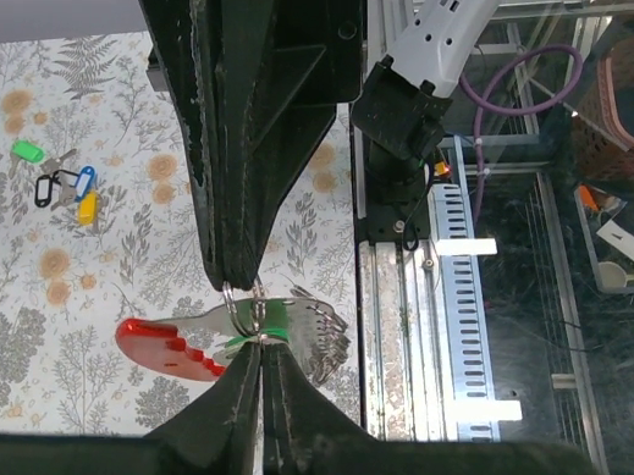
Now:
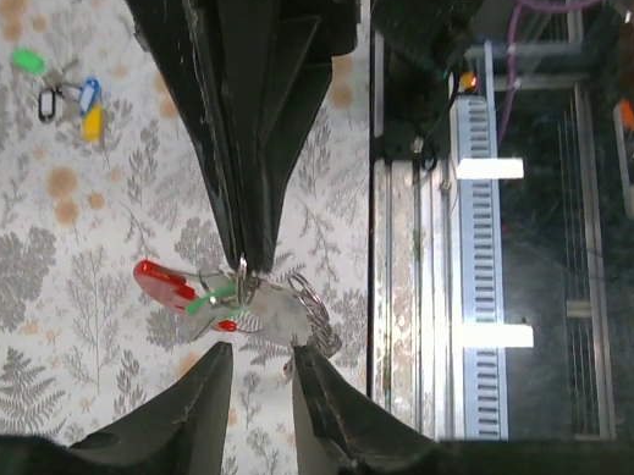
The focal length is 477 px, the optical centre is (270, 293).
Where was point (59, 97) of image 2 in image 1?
[55, 183]
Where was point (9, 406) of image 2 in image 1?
out of view
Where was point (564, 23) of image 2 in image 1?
[522, 120]
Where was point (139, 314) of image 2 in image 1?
[129, 394]
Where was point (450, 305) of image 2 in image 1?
[440, 380]
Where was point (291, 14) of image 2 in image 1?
moved
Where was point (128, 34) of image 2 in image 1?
[124, 127]
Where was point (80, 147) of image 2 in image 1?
[73, 229]
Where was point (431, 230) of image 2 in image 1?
[417, 306]
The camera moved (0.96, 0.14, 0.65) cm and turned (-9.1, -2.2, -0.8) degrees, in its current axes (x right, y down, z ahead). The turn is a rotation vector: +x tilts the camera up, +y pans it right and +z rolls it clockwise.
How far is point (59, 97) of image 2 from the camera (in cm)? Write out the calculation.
In image 1: (55, 183)
Lens distortion: small
Corrected for the turn = (55, 183) rotated by (9.1, 2.2, 0.8) degrees = (68, 99)
Parallax in x = 68 − 59 = 9 px, too small to triangulate
Estimated depth ≈ 59.7 cm
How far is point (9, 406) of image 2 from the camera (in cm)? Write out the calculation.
In image 1: out of view, so can't triangulate
Estimated depth ≈ 52.9 cm
